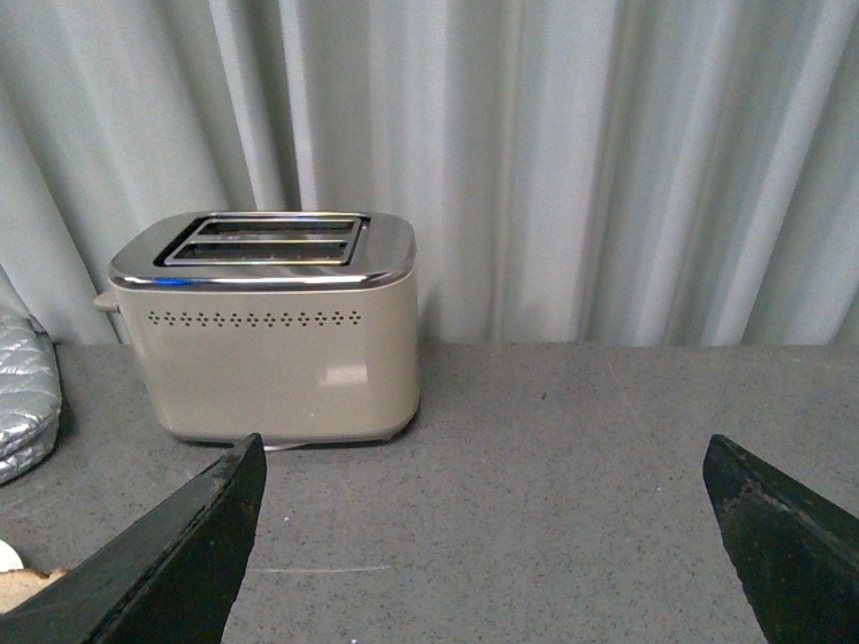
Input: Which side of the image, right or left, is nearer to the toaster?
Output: left
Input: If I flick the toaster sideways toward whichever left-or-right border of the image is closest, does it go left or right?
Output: left
